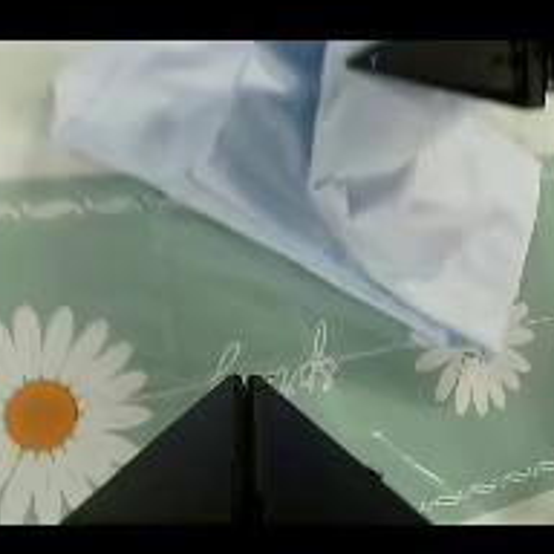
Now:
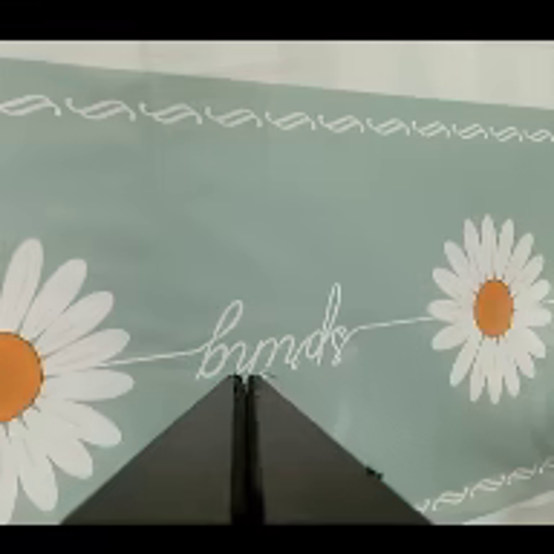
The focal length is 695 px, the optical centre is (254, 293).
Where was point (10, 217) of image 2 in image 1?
[46, 291]
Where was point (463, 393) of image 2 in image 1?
[449, 407]
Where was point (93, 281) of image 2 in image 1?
[115, 335]
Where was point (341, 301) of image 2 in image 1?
[327, 336]
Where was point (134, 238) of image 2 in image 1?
[144, 298]
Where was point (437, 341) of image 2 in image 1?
[419, 364]
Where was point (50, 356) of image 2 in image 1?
[83, 396]
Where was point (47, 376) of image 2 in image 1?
[81, 412]
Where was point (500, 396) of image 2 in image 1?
[487, 408]
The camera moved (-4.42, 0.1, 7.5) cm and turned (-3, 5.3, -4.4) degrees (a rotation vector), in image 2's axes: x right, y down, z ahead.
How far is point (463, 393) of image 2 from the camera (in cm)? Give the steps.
Same point in image 1: (449, 407)
Lens distortion: small
Without the rotation = (449, 407) rotated by (3, -5.3, 4.4) degrees = (372, 380)
Shift in x = 372 − 463 = -91 px
Pixels from centre = 372 − 254 = 118 px
Depth = (focal length × move right − pixels from centre × move ahead) ÷ shift = (695 × (-4.42) − 118 × 7.5) ÷ (-91) = (-3071.9 − 885) ÷ (-91) = -3956.9 ÷ (-91) = 43.5 cm
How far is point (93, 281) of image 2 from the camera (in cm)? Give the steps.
Same point in image 1: (115, 335)
Lens distortion: small
Without the rotation = (115, 335) rotated by (3, -5.3, 4.4) degrees = (45, 286)
Shift in x = 45 − 93 = -48 px
Pixels from centre = 45 − 254 = -209 px
Depth = (focal length × move right − pixels from centre × move ahead) ÷ shift = (695 × (-4.42) − (-209) × 7.5) ÷ (-48) = (-3071.9 − (-1567.5)) ÷ (-48) = -1504.4 ÷ (-48) = 31.3 cm
